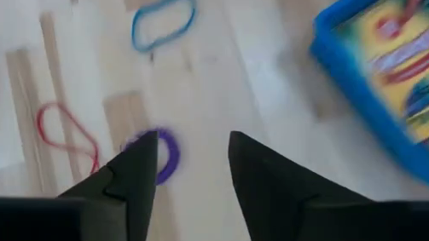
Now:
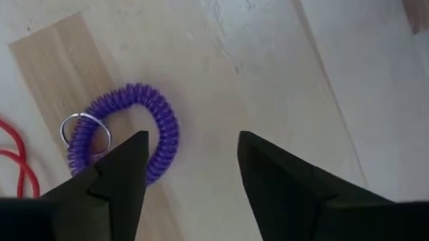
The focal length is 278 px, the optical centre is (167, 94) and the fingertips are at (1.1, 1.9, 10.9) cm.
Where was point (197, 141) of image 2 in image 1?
[191, 162]
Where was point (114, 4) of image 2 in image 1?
[157, 88]
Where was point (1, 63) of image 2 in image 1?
[96, 108]
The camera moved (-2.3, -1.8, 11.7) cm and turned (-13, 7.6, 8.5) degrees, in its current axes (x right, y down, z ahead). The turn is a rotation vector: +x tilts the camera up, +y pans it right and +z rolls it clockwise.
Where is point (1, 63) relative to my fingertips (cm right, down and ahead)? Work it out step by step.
Match in image 1: (96, 108)
Lens distortion: small
Without the rotation = (96, 108) rotated by (13, -7.6, -8.5) degrees = (52, 58)
Shift in x = 52 − 1 = 51 px
Pixels from centre = 52 − 167 = -115 px
Depth = (focal length × move right − pixels from centre × move ahead) / shift = (278 × (-2.3) − (-115) × 11.7) / 51 = (-639.4 − (-1345.5)) / 51 = 706.1 / 51 = 13.8 cm
Right of the camera = (x − centre x) × depth / focal length = (1 − 167) × 13.8 / 278 = -8.2 cm
Down from the camera = (y − centre y) × depth / focal length = (63 − 94) × 13.8 / 278 = -1.5 cm
Offset = (right, down, depth) − fingertips = (-8.2, -1.5, 13.8) − (1.1, 1.9, 10.9) = (-9.3, -3.4, 2.9) cm
Is that point where the fingertips would close? no
